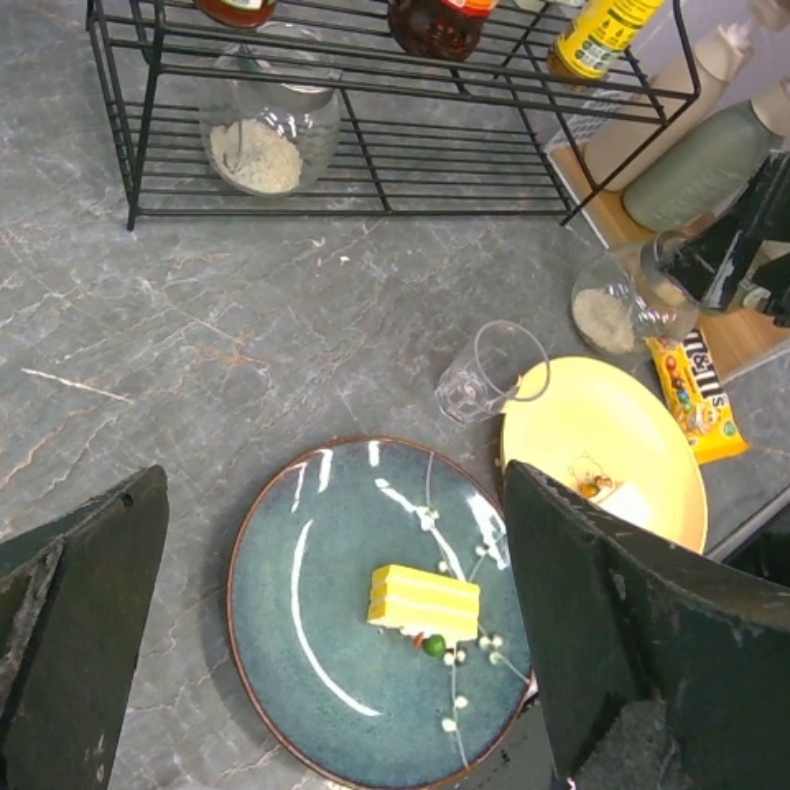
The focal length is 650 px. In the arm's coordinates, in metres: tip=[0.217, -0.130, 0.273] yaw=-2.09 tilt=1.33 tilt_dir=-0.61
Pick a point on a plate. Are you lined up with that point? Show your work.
Plate: pixel (356, 700)
Where the gripper would land if lowered straight down: (178, 617)
Gap right in the image: about 0.107 m
Gap up in the image: about -0.045 m
Image right, in the arm's axes = (cos(yaw), sin(yaw)) = (cos(-2.09), sin(-2.09)) = (-0.496, -0.868)
Image up, in the arm's axes = (-sin(yaw), cos(yaw)) = (0.868, -0.496)
Move = gap right * image right + gap up * image up = 0.107 * (-0.496, -0.868) + (-0.045) * (0.868, -0.496) = (-0.092, -0.071) m
Target = tip + move = (0.217, -0.130) + (-0.092, -0.071) = (0.125, -0.201) m
Distance to move = sqrt((-0.092)^2 + (-0.071)^2) = 0.116 m
Lined up (within 0.02 m)? 0.116 >= 0.02, so no
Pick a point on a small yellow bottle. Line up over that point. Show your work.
Small yellow bottle: pixel (604, 28)
Where the gripper would land if lowered straight down: (178, 617)
Gap right in the image: about 0.225 m
Gap up in the image: about 0.375 m
Image right, in the arm's axes = (cos(yaw), sin(yaw)) = (cos(-2.09), sin(-2.09)) = (-0.496, -0.868)
Image up, in the arm's axes = (-sin(yaw), cos(yaw)) = (0.868, -0.496)
Move = gap right * image right + gap up * image up = 0.225 * (-0.496, -0.868) + 0.375 * (0.868, -0.496) = (0.214, -0.381) m
Target = tip + move = (0.217, -0.130) + (0.214, -0.381) = (0.431, -0.511) m
Distance to move = sqrt(0.214^2 + (-0.381)^2) = 0.437 m
Lined up already (within 0.02 m)? 0.437 >= 0.02, so no
